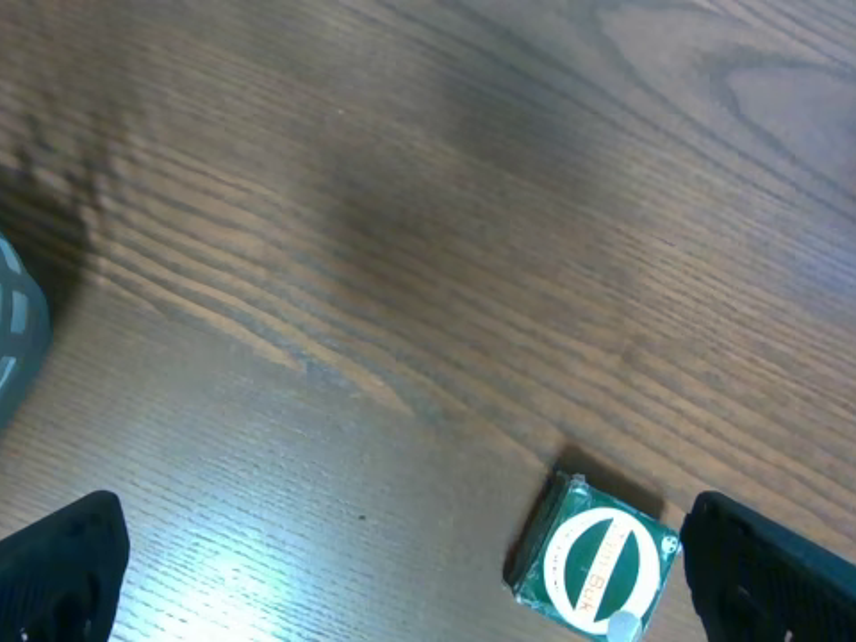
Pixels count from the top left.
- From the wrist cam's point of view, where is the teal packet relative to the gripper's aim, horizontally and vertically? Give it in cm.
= 8.7 to the right; 14.9 down
